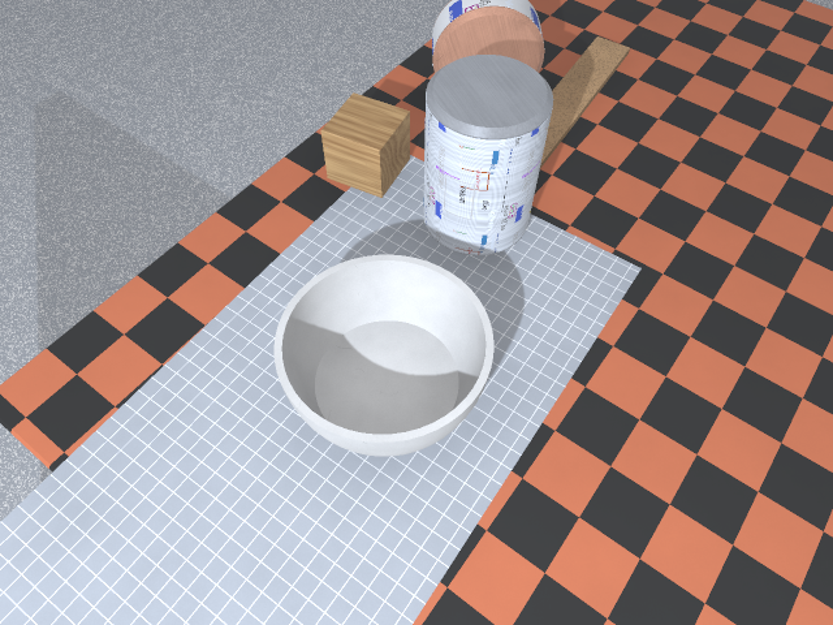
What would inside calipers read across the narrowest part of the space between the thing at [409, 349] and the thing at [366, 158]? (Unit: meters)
approx. 0.093 m
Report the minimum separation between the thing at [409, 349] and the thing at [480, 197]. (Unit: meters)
approx. 0.049 m
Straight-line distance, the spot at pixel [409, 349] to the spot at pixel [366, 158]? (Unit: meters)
approx. 0.142 m
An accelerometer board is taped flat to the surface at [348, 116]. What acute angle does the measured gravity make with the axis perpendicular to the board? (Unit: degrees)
approx. 0 deg
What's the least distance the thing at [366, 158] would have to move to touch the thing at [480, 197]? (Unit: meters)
approx. 0.031 m
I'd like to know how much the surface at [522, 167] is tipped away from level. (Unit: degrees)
approx. 90 deg
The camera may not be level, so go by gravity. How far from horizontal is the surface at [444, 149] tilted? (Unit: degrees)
approx. 90 deg
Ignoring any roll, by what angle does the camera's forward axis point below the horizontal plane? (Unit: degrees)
approx. 56 deg
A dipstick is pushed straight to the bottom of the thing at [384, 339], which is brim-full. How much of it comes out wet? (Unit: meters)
approx. 0.046 m
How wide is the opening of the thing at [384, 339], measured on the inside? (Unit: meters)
approx. 0.109 m
